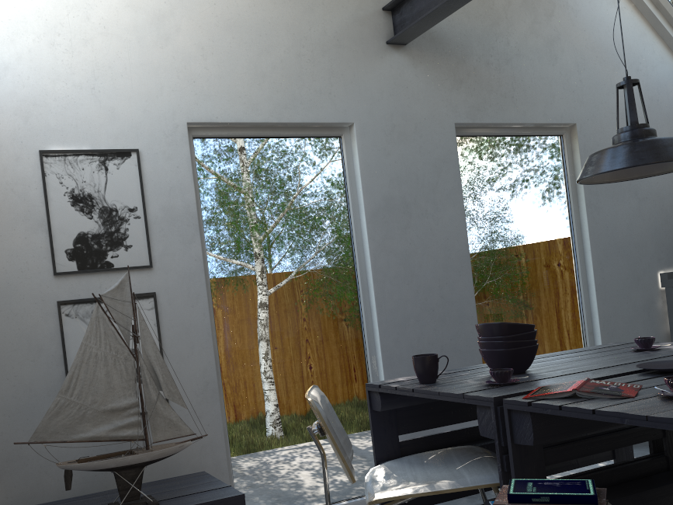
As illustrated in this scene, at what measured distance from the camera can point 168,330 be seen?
3244 mm

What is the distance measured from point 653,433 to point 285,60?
97.9 inches

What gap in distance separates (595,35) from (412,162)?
1781 millimetres

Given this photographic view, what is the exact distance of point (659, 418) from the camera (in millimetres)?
1748

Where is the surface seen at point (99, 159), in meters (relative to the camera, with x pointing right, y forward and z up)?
(-1.12, 3.17, 0.45)

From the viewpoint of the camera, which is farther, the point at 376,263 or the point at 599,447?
the point at 376,263

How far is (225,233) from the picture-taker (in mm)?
3555

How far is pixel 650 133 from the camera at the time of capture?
2.78 m

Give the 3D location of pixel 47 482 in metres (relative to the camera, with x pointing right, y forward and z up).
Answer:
(-1.32, 2.87, -1.04)

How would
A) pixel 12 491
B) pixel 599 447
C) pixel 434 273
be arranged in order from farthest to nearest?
1. pixel 434 273
2. pixel 12 491
3. pixel 599 447

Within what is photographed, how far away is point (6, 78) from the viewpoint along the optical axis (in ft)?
9.89

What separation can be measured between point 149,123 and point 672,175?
3717mm

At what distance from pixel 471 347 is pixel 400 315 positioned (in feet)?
1.74

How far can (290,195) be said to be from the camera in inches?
148

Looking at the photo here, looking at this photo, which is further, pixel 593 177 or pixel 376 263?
pixel 376 263

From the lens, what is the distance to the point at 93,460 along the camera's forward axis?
8.59 feet

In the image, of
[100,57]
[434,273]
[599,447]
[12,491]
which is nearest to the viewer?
[599,447]

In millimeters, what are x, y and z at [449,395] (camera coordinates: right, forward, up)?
(387, 2427, -502)

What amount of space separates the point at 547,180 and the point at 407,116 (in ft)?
3.79

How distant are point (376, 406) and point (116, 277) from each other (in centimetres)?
136

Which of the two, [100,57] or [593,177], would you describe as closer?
[593,177]

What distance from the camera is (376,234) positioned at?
390 centimetres

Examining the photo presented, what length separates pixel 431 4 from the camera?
12.5 feet
